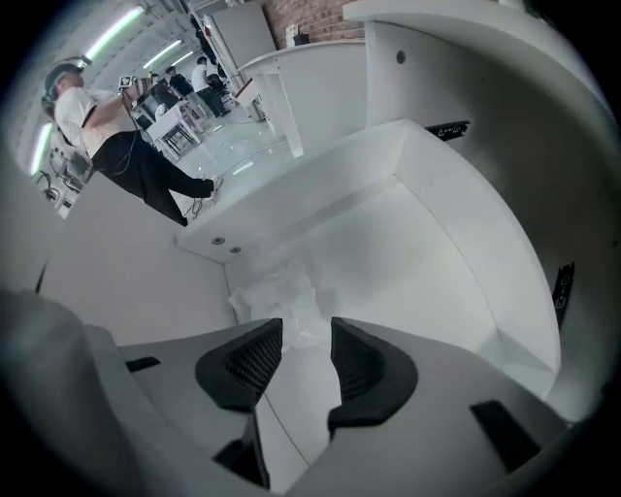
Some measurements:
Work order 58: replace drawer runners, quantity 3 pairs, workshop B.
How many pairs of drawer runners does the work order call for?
It calls for 3 pairs of drawer runners.

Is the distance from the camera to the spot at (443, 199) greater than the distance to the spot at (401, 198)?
nope

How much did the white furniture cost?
The photo can't tell me that.

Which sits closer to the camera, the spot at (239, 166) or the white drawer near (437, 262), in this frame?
white drawer near (437, 262)

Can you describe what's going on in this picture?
A gripper with black ridged fingertips reaches toward an open, curved white drawer holding some crumpled clear plastic, while people stand and work in a bright room behind it.

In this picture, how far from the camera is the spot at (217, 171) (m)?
1.357

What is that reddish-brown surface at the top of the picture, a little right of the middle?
It looks like a brick wall.

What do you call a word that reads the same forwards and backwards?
It's called a palindrome.

